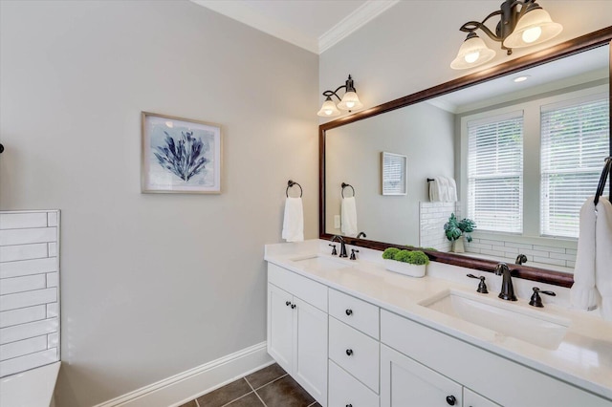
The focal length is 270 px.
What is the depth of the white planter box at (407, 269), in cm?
163.1
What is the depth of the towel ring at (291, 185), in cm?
223.7
